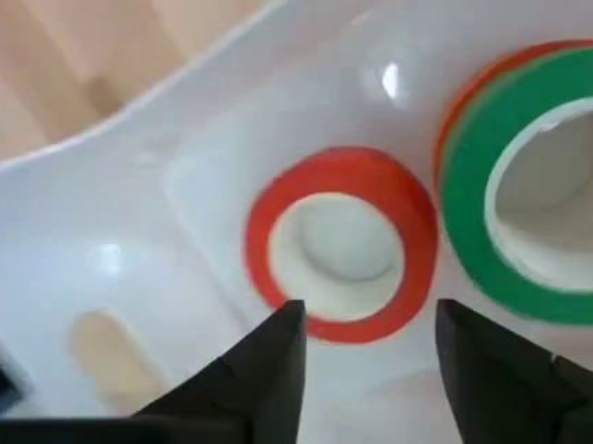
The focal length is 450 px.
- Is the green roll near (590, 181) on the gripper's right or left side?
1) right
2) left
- 1)
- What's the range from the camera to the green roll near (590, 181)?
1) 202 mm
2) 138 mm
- 2)
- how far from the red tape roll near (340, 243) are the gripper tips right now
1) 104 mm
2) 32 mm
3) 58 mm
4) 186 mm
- 3)
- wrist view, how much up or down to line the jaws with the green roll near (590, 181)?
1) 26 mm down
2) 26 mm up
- 2)
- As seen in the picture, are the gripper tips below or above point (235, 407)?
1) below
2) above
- 2)
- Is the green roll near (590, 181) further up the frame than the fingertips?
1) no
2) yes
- 2)
